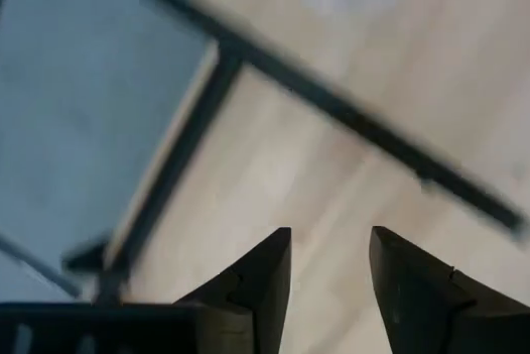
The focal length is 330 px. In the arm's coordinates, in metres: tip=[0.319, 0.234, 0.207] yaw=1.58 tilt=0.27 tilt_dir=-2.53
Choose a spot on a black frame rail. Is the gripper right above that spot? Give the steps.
Black frame rail: at (243, 50)
Spot straight below the gripper: (348, 175)
Gap right in the image ≈ -0.042 m
Gap up in the image ≈ 0.073 m
Image right, in the arm's axes = (cos(yaw), sin(yaw)) = (cos(1.58), sin(1.58)) = (-0.009, 1.000)
Image up, in the arm's axes = (-sin(yaw), cos(yaw)) = (-1.000, -0.009)
Move = gap right * image right + gap up * image up = -0.042 * (-0.009, 1.000) + 0.073 * (-1.000, -0.009) = (-0.073, -0.043) m
Target = tip + move = (0.319, 0.234) + (-0.073, -0.043) = (0.246, 0.191) m
Length of the move = sqrt((-0.073)^2 + (-0.043)^2) = 0.085 m
Lined up (within 0.02 m)? 0.085 >= 0.02, so no
